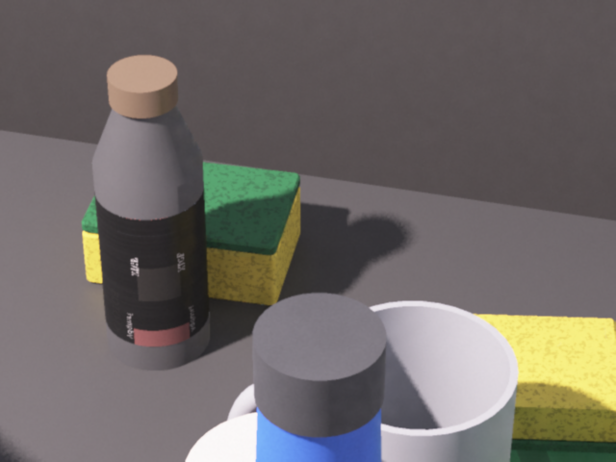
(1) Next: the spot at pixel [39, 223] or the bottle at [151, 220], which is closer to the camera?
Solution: the bottle at [151, 220]
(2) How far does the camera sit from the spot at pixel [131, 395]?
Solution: 82.8 cm
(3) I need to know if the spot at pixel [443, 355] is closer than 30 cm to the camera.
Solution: no
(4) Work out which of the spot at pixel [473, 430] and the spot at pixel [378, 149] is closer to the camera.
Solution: the spot at pixel [473, 430]
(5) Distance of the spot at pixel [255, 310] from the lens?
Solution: 87.7 cm
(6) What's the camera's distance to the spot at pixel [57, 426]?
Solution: 81.2 cm
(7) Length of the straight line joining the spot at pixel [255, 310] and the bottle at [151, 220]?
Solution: 10.7 cm
